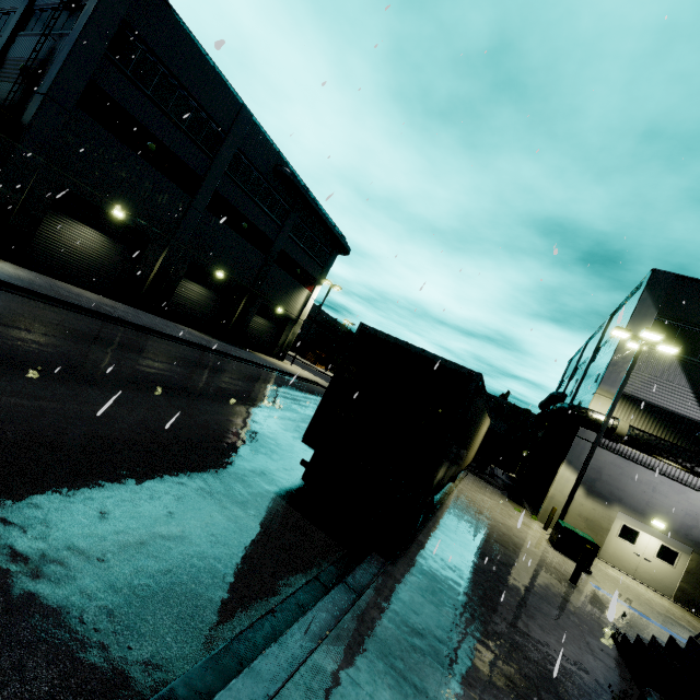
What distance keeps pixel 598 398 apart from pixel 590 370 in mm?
7824

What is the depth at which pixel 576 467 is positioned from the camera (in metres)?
18.2

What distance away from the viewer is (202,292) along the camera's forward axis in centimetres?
2634

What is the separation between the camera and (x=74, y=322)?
12875 millimetres

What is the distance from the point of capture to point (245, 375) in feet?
64.1

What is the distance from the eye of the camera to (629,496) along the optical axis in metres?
17.3

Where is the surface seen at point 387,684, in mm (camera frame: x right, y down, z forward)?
(400, 3545, 3713)

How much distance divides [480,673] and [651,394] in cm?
1924

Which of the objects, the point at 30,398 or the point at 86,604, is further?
the point at 30,398

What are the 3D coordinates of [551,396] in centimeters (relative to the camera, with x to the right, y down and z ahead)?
(1819, 419, 3155)

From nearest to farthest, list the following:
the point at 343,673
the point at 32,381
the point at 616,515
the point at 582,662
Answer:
the point at 343,673
the point at 582,662
the point at 32,381
the point at 616,515

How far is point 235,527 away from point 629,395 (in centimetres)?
2078

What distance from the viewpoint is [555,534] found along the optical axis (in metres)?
14.3

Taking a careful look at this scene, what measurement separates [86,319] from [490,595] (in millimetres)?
16370

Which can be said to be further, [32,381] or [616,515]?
[616,515]

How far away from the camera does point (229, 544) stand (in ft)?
16.7

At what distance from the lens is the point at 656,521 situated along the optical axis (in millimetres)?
16609

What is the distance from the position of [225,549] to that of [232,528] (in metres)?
0.55

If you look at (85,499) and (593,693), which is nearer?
(85,499)

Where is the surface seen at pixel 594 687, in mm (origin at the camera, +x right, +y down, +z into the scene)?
(3907, 5393, 5594)

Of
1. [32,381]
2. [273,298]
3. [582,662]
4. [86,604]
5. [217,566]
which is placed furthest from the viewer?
[273,298]

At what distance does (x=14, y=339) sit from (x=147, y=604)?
8.38 metres

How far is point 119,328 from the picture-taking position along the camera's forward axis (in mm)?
15500
